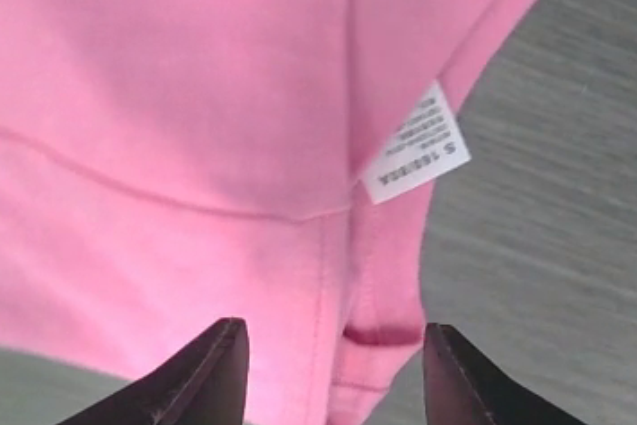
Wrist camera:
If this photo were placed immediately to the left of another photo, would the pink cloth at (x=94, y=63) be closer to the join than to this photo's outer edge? no
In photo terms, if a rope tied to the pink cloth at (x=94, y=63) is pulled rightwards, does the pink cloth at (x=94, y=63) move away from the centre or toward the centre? toward the centre
